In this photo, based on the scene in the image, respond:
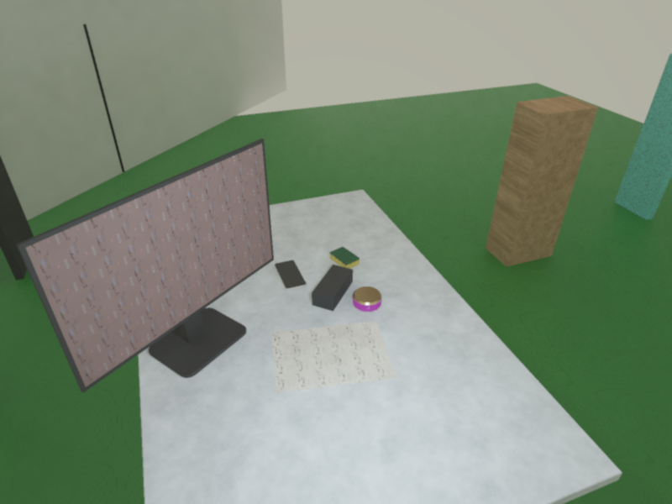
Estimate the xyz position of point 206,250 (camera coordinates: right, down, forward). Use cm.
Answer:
(-32.3, -0.3, 119.5)

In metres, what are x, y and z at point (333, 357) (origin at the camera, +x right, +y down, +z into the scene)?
(-0.008, 0.274, 1.248)

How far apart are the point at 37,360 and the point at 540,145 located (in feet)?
9.34

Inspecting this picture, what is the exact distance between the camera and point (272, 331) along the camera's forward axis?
132.7 centimetres

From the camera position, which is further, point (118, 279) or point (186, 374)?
point (186, 374)

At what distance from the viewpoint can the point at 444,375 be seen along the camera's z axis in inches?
47.20

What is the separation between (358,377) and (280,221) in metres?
0.81

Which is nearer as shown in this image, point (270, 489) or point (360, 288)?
point (270, 489)

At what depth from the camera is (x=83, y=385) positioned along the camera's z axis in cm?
102.6

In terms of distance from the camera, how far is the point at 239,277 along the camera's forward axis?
4.395 ft

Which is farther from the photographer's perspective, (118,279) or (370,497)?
(118,279)

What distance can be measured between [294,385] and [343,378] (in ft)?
0.41

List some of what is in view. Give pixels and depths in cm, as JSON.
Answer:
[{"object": "monitor", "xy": [155, 268], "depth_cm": 108.1}, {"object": "can", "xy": [367, 299], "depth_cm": 138.8}, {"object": "box", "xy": [332, 287], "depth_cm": 140.9}, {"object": "sponge", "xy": [344, 258], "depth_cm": 157.4}]

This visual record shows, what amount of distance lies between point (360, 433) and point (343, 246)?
709 millimetres

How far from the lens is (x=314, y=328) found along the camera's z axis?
1.34m

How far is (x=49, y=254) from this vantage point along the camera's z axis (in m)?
0.87

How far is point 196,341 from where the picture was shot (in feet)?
4.20

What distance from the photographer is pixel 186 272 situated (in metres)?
1.17
